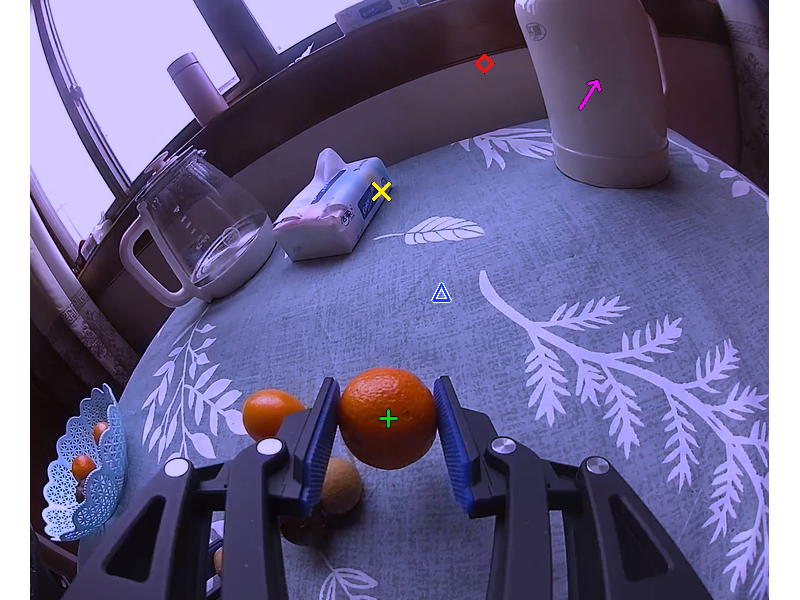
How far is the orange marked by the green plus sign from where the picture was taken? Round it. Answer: Around 10 centimetres.
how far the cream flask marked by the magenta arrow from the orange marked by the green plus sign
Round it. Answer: Around 26 centimetres.
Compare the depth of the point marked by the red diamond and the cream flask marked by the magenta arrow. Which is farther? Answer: The point marked by the red diamond.
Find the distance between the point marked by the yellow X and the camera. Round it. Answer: Around 35 centimetres.
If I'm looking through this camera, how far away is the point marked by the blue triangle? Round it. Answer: Around 21 centimetres.
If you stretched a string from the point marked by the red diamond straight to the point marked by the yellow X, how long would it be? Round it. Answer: Around 28 centimetres.
